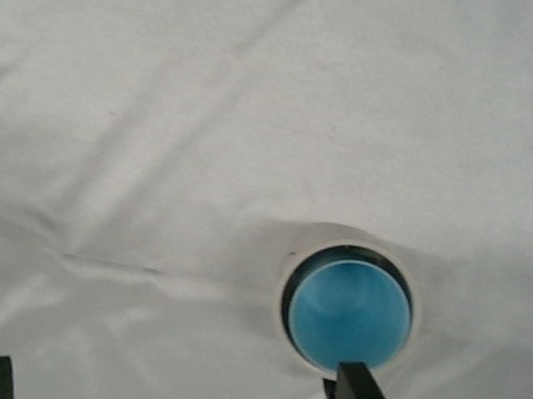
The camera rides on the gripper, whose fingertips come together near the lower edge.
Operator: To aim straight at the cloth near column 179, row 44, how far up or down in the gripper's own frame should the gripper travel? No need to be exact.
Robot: up by 140 mm
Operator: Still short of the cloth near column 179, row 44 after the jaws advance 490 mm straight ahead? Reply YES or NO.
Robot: NO
